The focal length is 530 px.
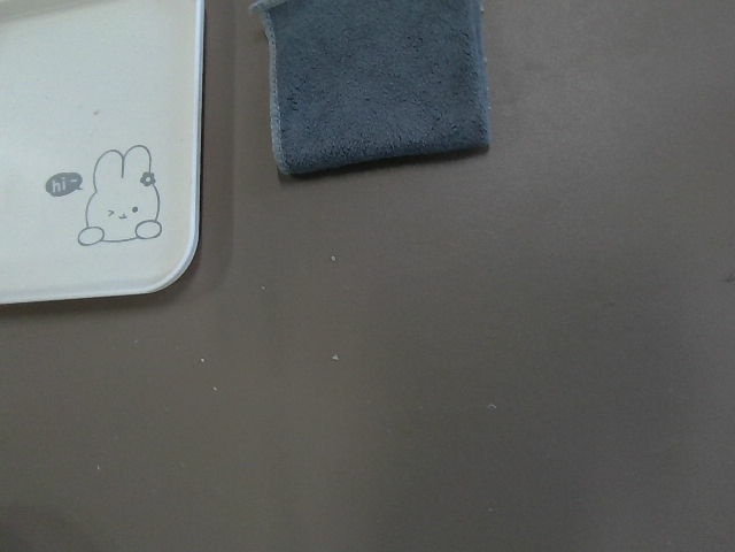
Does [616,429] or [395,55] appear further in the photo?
[395,55]

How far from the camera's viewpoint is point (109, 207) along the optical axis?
0.342 metres

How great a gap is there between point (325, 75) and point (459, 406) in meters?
0.204

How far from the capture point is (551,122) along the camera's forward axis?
29.1 cm

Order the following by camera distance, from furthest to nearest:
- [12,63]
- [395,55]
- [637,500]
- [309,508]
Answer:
[12,63]
[395,55]
[309,508]
[637,500]

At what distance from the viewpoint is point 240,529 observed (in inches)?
11.40

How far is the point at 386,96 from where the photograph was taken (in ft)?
0.996

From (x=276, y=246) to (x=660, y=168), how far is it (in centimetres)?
21.3

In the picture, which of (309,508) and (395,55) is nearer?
(309,508)

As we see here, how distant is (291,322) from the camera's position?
304 mm

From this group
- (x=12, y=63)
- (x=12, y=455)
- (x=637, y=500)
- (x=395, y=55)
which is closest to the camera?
(x=637, y=500)

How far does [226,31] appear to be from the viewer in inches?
13.77

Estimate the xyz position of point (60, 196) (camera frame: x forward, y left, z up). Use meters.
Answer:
(0.353, 0.206, 0.052)

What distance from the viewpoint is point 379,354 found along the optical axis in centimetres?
29.0

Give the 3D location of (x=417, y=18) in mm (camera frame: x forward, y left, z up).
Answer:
(308, -28, 148)

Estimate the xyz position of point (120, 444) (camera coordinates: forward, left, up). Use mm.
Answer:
(315, 148, -101)

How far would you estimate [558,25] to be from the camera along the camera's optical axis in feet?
0.984

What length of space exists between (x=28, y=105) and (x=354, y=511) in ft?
1.152

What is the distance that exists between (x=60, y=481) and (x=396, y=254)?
0.800 ft

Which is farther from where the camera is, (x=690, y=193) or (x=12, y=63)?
(x=12, y=63)

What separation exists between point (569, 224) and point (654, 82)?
8.9cm

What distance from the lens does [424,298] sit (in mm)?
290

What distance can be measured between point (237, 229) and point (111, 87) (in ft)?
0.467
